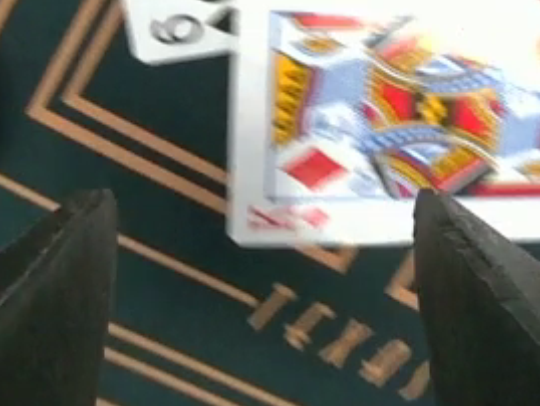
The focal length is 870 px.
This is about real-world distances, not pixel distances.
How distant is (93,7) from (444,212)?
8.7 cm

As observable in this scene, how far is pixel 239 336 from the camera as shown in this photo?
208mm

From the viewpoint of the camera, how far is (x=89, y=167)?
0.19 m

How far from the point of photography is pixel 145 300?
20.2 cm

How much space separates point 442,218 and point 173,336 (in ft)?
0.31

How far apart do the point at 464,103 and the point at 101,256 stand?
0.09 m

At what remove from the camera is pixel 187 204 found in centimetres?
19.5

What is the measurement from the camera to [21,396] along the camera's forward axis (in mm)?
96

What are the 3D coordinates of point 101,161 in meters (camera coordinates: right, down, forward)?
(-0.037, -0.009, 0.189)

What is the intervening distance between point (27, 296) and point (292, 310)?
11.4 centimetres

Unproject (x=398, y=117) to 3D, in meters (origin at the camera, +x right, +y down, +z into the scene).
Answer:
(0.028, -0.019, 0.192)

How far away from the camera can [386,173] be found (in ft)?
0.65

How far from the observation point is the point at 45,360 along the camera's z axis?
0.346ft

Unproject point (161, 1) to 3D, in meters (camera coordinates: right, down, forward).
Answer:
(-0.023, -0.042, 0.177)

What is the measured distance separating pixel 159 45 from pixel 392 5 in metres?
0.05

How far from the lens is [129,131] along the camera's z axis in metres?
0.19

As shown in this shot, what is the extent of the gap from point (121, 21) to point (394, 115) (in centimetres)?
6.3

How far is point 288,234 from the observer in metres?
0.20
